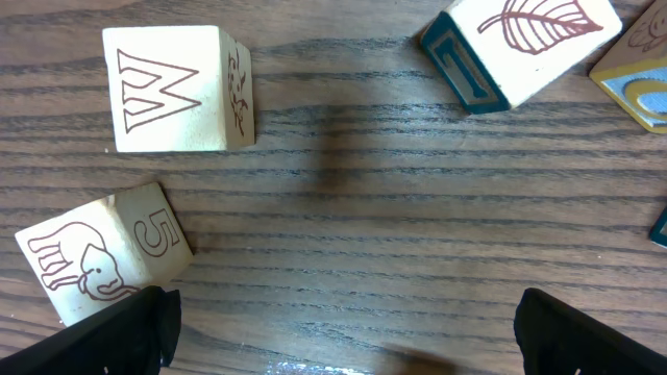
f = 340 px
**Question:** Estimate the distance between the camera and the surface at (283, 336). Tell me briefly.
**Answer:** 127 mm, roughly.

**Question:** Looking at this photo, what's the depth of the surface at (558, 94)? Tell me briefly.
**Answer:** Close to 109 mm.

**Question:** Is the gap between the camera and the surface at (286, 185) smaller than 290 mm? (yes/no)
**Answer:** Yes.

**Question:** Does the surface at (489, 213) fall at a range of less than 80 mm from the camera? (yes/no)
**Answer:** No.

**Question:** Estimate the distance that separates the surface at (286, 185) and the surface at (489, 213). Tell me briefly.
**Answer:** Straight line: 71 mm.

